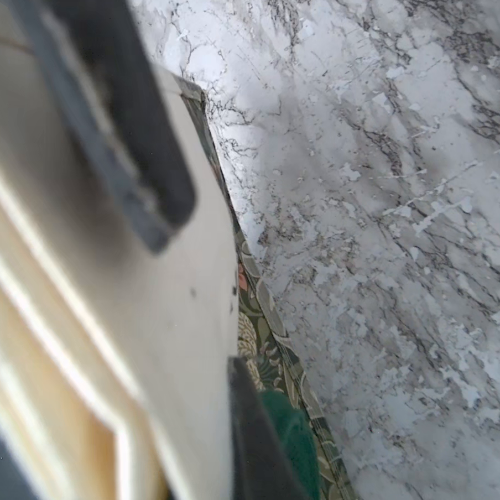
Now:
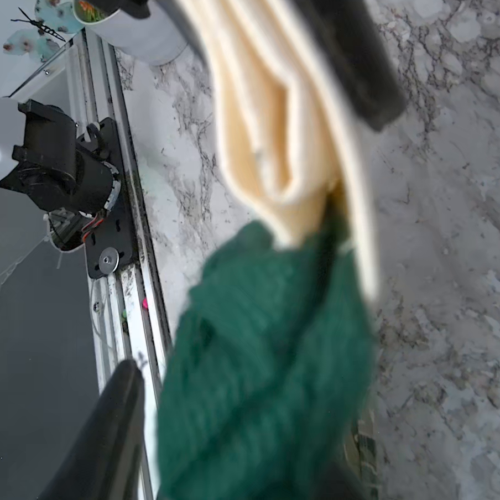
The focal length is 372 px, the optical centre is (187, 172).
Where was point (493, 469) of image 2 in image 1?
[351, 321]
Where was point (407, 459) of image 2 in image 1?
[289, 331]
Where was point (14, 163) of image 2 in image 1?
moved
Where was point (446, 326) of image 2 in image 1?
[314, 217]
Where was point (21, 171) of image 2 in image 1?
moved
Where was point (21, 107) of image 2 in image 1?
moved
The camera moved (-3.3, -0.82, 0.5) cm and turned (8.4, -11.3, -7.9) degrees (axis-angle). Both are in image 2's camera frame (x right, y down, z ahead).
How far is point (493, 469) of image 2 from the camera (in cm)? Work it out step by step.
Same point in image 1: (351, 321)
Lens distortion: small, but non-square pixels can throw off triangulation
Depth by eye ≈ 23.6 cm
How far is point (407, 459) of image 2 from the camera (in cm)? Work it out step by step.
Same point in image 1: (289, 331)
Lens distortion: small, but non-square pixels can throw off triangulation
Depth by eye ≈ 25.8 cm
